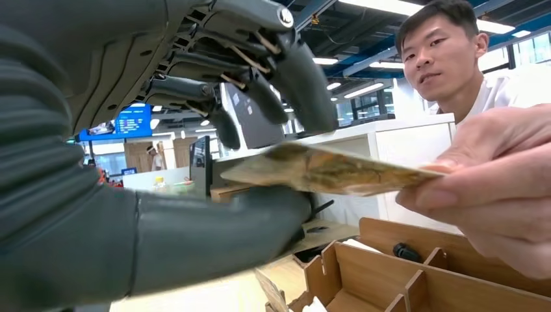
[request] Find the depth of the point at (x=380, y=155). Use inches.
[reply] 15.7 inches.
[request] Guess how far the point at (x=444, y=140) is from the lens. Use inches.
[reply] 18.0 inches.
